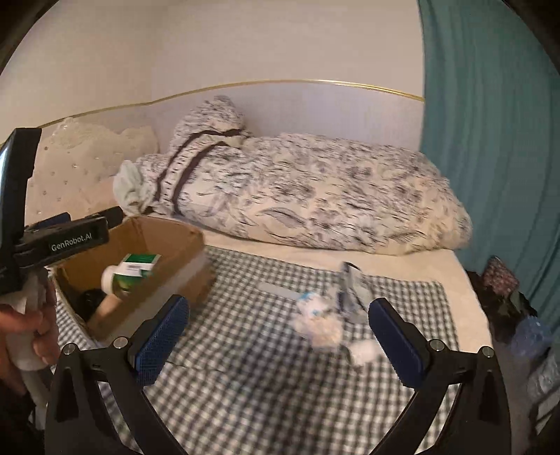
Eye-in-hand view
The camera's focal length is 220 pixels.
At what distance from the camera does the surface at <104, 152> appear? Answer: 108.8 cm
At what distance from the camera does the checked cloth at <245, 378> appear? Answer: 28.0 cm
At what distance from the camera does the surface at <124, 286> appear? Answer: 36.8 cm
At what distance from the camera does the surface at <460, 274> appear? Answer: 46.0 cm
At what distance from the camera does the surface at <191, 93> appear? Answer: 126.7 cm
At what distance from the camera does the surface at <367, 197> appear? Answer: 59.2 cm
